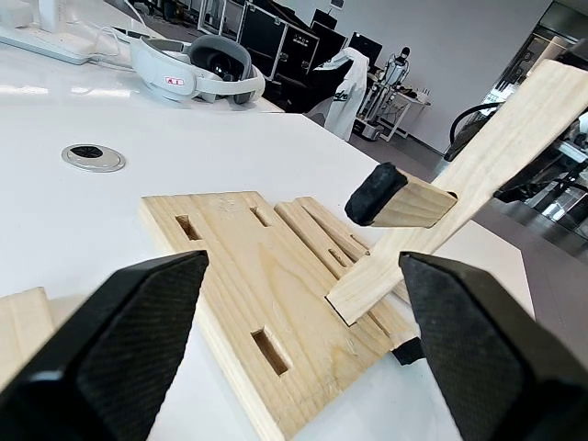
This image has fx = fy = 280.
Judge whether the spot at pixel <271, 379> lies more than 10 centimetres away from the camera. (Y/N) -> Y.
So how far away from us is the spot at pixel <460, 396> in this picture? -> Roughly 6.3 centimetres.
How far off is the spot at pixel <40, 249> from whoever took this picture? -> 20.9 centimetres.
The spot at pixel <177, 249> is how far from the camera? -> I'd estimate 21.8 centimetres.
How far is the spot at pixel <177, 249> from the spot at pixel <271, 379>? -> About 12.0 centimetres, straight-line.
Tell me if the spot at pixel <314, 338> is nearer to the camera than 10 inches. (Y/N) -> Y.
